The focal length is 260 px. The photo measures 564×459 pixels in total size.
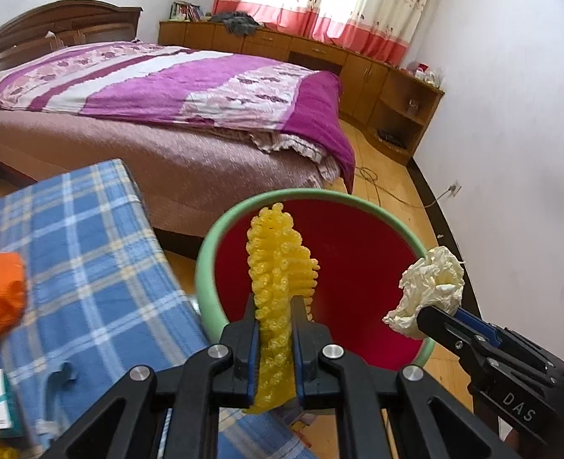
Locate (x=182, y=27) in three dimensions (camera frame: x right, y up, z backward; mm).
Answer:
(-1188, 2438, -2233)

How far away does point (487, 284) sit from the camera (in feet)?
2.94

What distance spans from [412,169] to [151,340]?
2.29 meters

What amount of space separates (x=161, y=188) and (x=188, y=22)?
2928mm

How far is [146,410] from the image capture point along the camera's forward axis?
49mm

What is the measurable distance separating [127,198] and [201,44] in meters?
3.07

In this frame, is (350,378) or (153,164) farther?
(153,164)

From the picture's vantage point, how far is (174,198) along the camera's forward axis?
65.9cm

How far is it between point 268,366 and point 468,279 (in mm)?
1359

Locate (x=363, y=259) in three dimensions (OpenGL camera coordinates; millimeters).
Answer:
(110, -40, -337)

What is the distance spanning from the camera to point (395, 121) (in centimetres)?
223.3

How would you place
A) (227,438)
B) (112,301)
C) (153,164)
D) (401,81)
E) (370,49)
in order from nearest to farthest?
(227,438), (112,301), (153,164), (401,81), (370,49)

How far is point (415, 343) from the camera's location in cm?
21.6

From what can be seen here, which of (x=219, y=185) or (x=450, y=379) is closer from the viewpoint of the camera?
(x=219, y=185)

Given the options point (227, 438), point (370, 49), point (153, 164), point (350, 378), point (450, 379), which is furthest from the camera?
point (370, 49)

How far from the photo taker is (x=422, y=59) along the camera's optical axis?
82.56 inches

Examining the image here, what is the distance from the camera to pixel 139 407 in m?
0.05

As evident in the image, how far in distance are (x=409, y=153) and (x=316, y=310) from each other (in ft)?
7.12

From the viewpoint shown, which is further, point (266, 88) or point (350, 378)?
point (266, 88)

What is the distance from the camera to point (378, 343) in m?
0.30

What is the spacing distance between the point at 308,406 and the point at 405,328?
0.12m

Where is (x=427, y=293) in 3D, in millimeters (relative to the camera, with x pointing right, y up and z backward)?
(96, -42, -148)

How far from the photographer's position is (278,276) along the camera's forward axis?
0.11 metres
